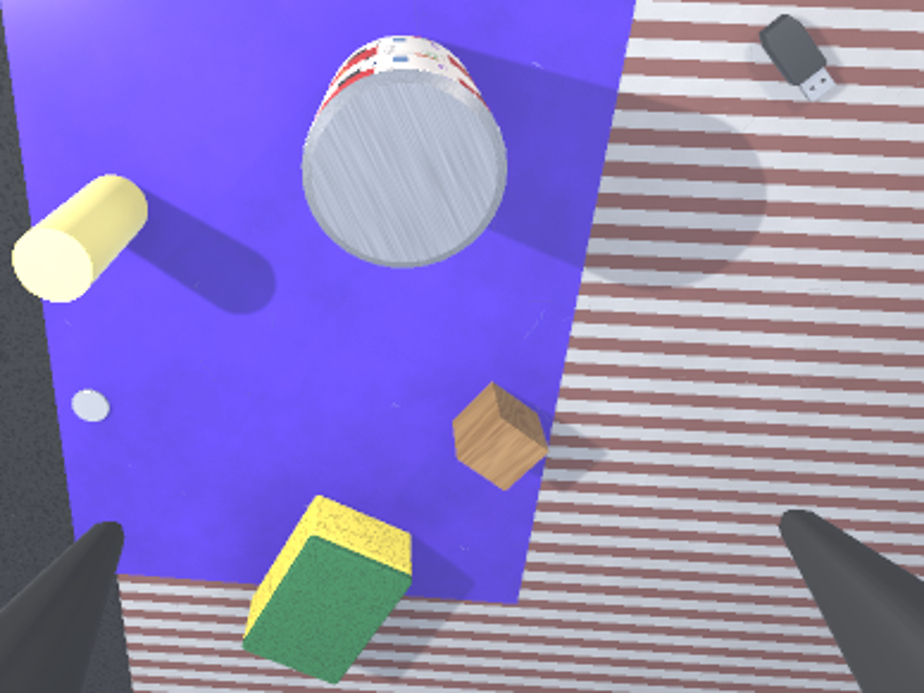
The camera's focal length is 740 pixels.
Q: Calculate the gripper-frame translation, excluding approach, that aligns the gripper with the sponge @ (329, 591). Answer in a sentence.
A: To line the gripper up with the sponge @ (329, 591), it should move 29 mm left and 295 mm down.
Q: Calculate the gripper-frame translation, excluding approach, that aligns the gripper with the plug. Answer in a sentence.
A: To line the gripper up with the plug, it should move 186 mm right and 12 mm up.
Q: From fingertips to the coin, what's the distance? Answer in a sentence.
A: The distance separating the coin from the fingertips is 386 mm.
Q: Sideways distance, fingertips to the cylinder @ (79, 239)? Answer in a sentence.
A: The left-right offset of the cylinder @ (79, 239) with respect to the end effector is 132 mm left.
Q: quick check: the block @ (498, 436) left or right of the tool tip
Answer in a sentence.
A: Relative to my fingers, the block @ (498, 436) is on my right.
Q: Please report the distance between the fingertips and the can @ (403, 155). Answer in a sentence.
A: The distance separating the can @ (403, 155) from the fingertips is 178 mm.
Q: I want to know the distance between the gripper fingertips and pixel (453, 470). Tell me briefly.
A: Measured from the fingertips, pixel (453, 470) is 366 mm away.
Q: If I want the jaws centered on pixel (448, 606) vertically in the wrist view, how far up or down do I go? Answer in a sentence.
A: In the gripper frame, the vertical correction needed to align with pixel (448, 606) is 350 mm down.
